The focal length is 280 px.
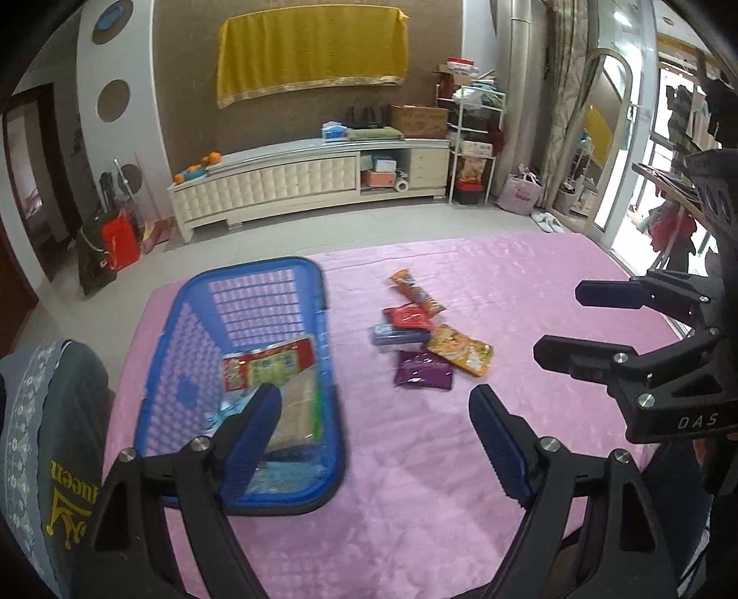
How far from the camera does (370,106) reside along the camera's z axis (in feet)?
4.872

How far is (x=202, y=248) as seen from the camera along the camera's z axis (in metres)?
1.362

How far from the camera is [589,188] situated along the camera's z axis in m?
2.207

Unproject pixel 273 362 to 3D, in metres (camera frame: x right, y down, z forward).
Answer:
(-0.125, 0.067, 0.335)

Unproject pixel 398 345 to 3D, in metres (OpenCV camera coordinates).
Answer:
(0.034, 0.049, 0.381)

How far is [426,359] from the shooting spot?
0.359 meters

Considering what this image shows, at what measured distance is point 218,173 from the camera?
4.034 ft

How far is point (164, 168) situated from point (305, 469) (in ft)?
6.631

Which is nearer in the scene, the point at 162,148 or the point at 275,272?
the point at 275,272

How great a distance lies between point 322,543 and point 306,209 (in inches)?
62.82

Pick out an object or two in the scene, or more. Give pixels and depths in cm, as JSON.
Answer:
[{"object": "red pack", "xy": [408, 316], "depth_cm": 38.6}, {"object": "white low cabinet", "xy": [305, 180], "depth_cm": 142.3}, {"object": "blue plastic basket", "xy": [258, 286], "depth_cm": 32.0}, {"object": "purple pack", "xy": [422, 371], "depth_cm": 34.6}, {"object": "orange stick pack", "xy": [415, 290], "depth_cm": 42.6}, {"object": "red-and-yellow pack", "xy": [270, 364], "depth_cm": 33.4}]

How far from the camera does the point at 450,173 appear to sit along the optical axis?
162.0 cm

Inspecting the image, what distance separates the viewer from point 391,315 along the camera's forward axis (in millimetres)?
391

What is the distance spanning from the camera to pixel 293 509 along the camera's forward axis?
0.134 m

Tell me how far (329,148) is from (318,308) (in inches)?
54.55

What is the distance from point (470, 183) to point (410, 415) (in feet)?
5.682

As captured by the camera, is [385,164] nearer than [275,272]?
No

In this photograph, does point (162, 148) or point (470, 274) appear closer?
point (470, 274)
